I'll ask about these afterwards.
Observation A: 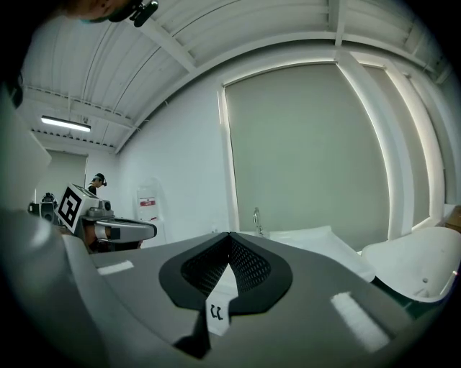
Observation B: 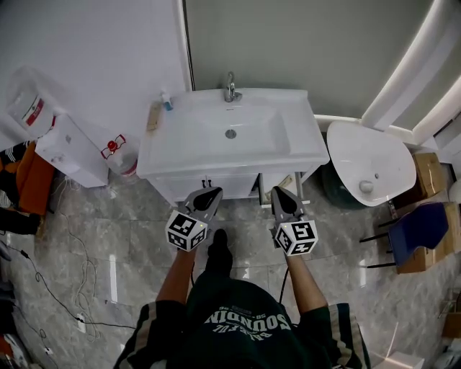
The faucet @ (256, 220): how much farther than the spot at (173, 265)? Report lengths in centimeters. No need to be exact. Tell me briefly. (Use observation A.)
About 58 cm further away.
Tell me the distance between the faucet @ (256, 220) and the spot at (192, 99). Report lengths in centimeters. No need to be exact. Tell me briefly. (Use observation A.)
roughly 157 cm
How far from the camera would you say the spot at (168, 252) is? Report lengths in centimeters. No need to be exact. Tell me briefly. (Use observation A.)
Looks like 6 cm.
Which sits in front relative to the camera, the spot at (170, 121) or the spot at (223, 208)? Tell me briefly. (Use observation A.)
The nearer one is the spot at (223, 208).
